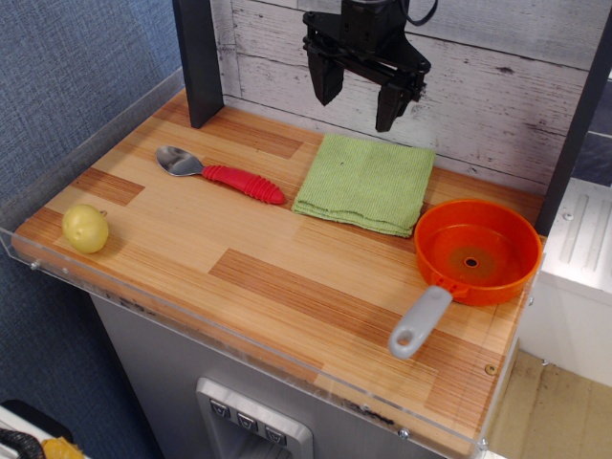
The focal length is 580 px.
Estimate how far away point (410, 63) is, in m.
0.392
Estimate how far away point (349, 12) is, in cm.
38.2
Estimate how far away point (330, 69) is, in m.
0.448
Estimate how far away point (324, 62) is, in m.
0.430
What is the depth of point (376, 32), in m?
0.384
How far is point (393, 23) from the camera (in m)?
0.398
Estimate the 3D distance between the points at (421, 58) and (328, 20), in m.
0.076
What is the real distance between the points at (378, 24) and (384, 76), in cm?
4.2
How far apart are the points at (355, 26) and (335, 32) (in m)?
0.028
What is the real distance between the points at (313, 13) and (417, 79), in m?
0.094
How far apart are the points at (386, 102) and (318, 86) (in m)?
0.063
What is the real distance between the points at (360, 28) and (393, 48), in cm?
3.0
